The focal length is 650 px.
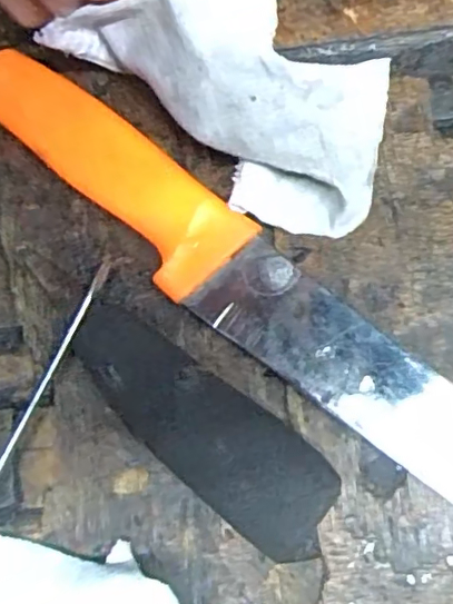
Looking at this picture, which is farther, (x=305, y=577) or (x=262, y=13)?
(x=262, y=13)

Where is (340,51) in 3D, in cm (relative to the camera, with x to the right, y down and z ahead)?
(4.3, -9.5, 23.9)

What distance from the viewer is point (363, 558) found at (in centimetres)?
19.3

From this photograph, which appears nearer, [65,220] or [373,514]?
[373,514]

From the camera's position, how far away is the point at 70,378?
8.72 inches

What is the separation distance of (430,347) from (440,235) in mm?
39

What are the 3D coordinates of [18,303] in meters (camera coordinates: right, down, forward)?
(-0.069, 0.000, 0.230)

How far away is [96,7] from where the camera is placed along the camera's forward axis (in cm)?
21.4

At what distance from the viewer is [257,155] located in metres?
0.213

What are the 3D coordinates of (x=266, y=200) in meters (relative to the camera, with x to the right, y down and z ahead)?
(0.014, -0.034, 0.218)

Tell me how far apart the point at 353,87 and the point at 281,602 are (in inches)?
6.87

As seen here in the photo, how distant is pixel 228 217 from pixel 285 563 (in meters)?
0.110

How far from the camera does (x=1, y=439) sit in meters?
0.221

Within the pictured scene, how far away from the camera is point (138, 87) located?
25.0cm

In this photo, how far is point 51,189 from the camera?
9.39 inches

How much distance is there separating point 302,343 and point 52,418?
8.5 centimetres

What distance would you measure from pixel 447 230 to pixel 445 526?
96 millimetres

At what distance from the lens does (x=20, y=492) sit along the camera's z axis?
21.7cm

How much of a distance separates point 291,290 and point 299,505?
6.7 cm

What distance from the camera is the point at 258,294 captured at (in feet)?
0.689

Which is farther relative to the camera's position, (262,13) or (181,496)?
(262,13)
